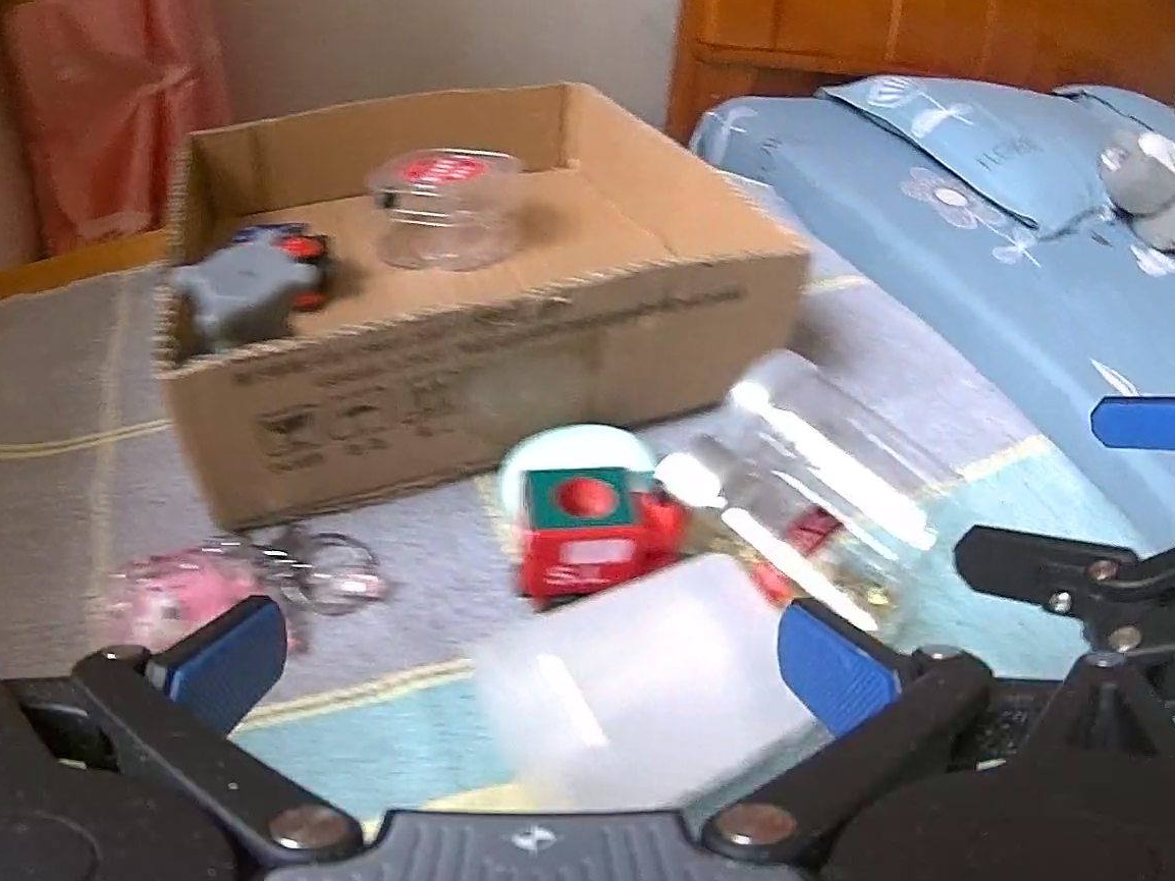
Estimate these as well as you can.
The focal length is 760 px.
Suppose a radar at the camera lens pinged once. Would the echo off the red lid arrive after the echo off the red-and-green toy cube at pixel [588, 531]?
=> yes
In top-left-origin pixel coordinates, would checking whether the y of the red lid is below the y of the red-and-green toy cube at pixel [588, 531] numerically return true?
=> yes
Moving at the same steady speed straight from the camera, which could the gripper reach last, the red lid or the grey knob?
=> the red lid
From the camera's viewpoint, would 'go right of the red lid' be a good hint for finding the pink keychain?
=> no
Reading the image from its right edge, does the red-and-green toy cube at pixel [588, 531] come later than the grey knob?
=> no
